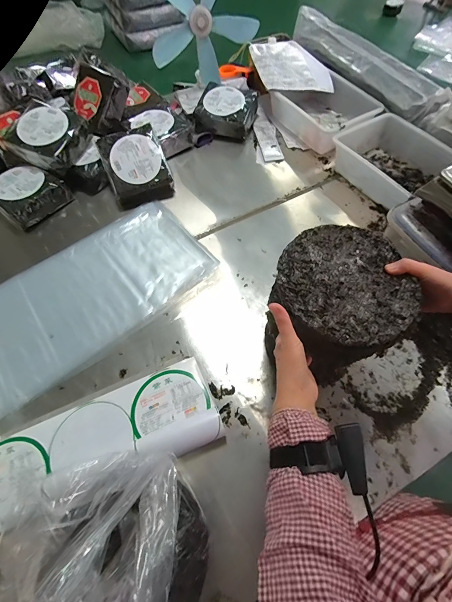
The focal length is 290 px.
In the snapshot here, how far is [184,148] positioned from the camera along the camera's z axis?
1081mm

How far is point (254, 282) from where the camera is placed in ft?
2.635

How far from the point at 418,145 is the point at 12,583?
1330 millimetres

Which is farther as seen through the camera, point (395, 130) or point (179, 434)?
point (395, 130)

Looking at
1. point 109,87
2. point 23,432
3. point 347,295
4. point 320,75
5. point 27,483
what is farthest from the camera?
point 320,75

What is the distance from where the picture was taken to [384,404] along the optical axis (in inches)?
25.46

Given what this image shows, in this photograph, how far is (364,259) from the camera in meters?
0.446

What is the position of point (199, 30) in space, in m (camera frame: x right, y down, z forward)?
(-0.090, -0.933, 1.001)

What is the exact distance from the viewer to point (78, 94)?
3.488 ft

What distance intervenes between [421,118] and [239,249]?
72.9cm

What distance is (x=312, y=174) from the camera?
1003 millimetres

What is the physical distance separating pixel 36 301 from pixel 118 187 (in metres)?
0.407

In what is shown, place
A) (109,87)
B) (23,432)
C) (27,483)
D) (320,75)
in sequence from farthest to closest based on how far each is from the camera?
(320,75)
(109,87)
(23,432)
(27,483)

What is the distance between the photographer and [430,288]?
430mm

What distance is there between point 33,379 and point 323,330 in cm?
68.8

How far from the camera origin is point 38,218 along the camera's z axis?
0.921 metres

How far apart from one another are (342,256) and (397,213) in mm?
385

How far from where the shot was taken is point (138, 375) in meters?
0.695

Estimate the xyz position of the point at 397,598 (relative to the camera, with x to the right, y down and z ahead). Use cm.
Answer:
(17.7, 30.8, 30.1)

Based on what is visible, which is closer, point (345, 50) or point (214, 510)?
point (214, 510)

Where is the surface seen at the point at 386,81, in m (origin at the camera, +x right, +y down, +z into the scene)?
(0.551, -0.752, 0.978)

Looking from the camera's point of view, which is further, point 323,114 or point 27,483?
point 323,114

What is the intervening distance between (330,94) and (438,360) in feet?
3.313
